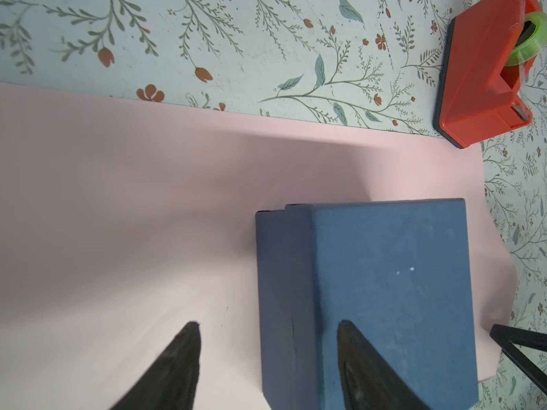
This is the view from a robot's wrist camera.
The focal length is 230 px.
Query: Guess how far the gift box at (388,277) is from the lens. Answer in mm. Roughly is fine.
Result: 127 mm.
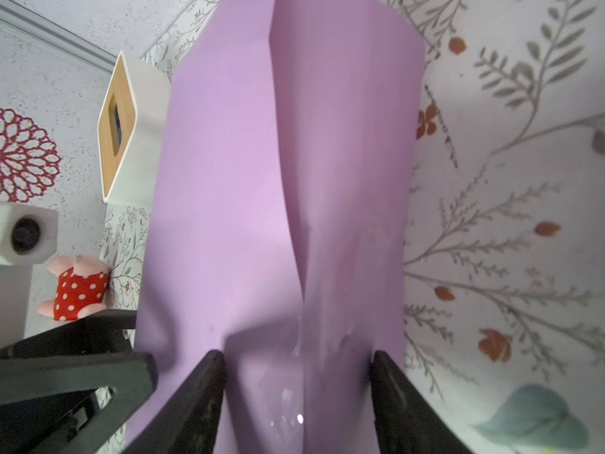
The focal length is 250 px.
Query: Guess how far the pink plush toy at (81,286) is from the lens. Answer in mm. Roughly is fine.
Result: 407 mm.
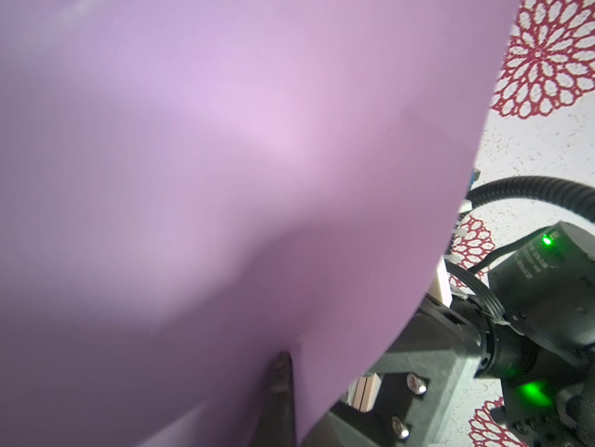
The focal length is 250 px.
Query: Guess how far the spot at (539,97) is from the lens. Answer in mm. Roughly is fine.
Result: 460 mm.
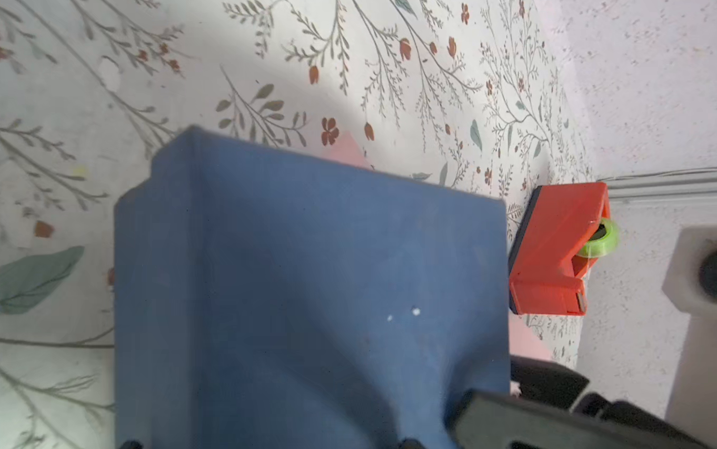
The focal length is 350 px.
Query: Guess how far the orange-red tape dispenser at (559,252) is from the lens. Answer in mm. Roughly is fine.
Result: 446 mm.
